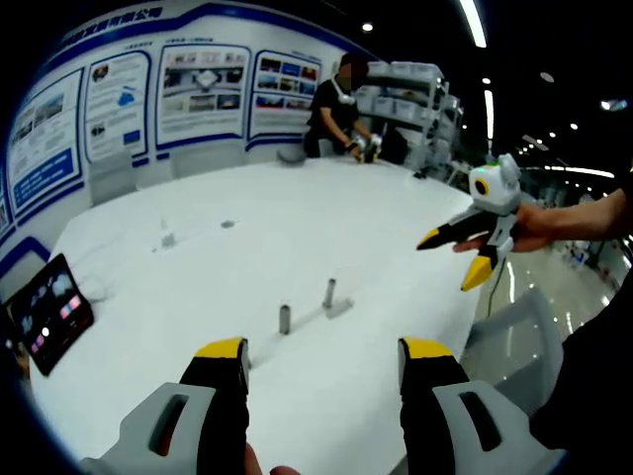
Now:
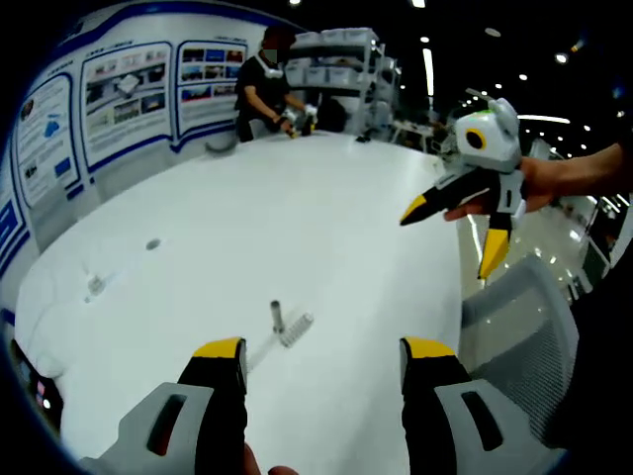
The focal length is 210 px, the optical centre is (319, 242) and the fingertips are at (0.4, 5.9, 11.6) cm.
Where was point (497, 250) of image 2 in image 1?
[478, 271]
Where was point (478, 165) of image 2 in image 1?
[483, 209]
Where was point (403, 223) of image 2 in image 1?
[418, 248]
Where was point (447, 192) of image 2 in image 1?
[457, 228]
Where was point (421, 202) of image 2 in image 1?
[435, 233]
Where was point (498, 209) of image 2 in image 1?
[488, 242]
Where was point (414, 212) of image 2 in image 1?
[428, 240]
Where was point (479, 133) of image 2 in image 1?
[483, 182]
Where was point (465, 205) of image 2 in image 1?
[472, 241]
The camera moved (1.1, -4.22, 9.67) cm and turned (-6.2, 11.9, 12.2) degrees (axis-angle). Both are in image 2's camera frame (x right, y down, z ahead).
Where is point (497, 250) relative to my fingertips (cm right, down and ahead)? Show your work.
Match in image 1: (478, 271)
Lens distortion: too large to triangulate
Depth ≈ 12.7 cm
Right of the camera ≈ 14.7 cm
Down from the camera ≈ 0.7 cm
Offset = (right, down, depth) - fingertips = (14.7, 0.7, 12.7) - (0.4, 5.9, 11.6) = (14.3, -5.2, 1.1) cm
Between the fingers? no
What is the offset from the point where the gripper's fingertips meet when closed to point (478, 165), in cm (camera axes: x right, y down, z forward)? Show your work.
Match in image 1: (483, 209)
Lens distortion: too large to triangulate
Depth ≈ 18.9 cm
Right of the camera ≈ 19.2 cm
Down from the camera ≈ -9.3 cm
Offset = (right, down, depth) - fingertips = (19.2, -9.3, 18.9) - (0.4, 5.9, 11.6) = (18.8, -15.2, 7.3) cm
Between the fingers? no
